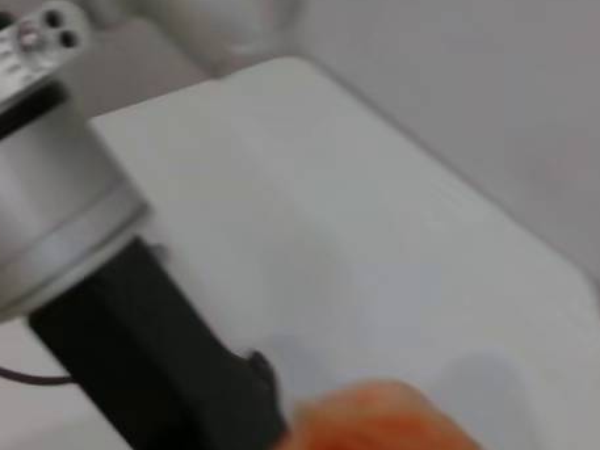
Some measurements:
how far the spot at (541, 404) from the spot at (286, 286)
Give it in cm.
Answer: 18.8 centimeters
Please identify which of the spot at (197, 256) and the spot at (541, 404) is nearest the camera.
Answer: the spot at (541, 404)
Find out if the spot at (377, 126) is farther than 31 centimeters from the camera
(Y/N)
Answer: Y
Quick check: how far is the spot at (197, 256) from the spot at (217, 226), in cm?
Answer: 3.6 centimeters
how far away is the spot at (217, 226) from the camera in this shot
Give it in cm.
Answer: 61.2 centimeters
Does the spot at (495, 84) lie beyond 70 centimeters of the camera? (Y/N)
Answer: N
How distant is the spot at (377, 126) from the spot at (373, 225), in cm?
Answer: 12.8 centimeters
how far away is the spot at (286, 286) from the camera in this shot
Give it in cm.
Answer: 56.1 centimeters
